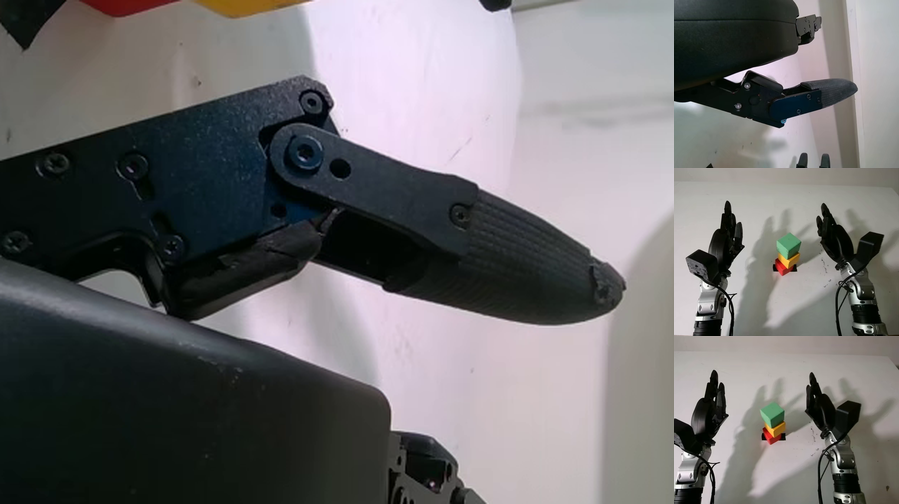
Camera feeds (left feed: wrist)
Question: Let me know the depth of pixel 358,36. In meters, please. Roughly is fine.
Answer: 0.39 meters or so.

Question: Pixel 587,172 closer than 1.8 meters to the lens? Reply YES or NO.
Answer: YES

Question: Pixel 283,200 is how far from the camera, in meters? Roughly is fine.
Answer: 0.09 meters or so.

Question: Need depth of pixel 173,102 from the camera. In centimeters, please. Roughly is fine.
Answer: That's 23 centimeters.

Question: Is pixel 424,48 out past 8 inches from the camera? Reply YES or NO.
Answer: YES

